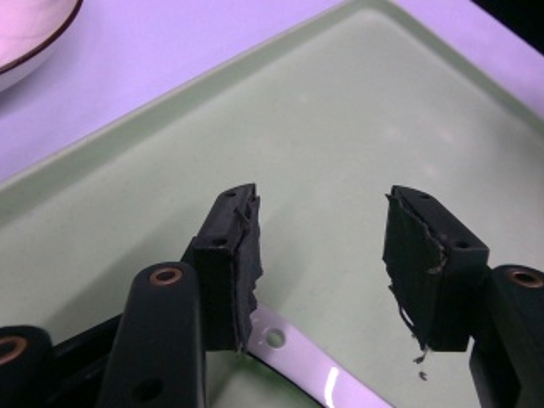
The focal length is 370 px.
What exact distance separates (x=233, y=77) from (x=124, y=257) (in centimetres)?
11.0

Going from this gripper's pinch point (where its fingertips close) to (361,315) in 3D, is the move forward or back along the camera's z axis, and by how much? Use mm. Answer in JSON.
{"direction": "forward", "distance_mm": 37}

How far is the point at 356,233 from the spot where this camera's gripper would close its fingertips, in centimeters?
6.5

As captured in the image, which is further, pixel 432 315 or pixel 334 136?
pixel 334 136

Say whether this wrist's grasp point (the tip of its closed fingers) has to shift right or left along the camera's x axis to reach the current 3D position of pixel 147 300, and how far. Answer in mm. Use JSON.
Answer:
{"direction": "left", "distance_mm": 35}

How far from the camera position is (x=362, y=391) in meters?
0.12

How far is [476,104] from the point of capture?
29.2cm

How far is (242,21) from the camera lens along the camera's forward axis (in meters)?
0.24

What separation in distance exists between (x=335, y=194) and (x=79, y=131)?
0.12 metres

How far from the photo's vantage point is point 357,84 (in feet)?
0.79

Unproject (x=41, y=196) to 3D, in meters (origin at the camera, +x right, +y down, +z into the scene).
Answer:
(-0.077, -0.003, 0.127)

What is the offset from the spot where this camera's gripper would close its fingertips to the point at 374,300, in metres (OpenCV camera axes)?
(0.029, 0.034, 0.044)

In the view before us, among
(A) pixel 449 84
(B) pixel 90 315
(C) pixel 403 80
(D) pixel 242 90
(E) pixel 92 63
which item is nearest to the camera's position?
(B) pixel 90 315

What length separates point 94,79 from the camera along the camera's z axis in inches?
6.65

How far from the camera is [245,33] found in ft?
0.76

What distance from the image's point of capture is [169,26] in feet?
0.68

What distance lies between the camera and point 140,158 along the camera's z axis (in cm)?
15.2

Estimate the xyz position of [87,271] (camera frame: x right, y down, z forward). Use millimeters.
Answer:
(-60, 22, 123)

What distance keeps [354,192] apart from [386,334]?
70 mm

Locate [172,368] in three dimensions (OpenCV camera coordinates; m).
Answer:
(-0.013, 0.021, 0.049)

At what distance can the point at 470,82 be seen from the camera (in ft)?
1.01

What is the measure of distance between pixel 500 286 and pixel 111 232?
0.391 feet

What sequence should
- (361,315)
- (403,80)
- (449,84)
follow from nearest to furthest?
(361,315) < (403,80) < (449,84)

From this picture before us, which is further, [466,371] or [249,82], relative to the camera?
[249,82]

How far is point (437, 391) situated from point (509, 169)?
0.18 meters

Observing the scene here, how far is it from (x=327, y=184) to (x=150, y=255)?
0.298ft

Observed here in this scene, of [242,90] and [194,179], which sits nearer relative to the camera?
[194,179]
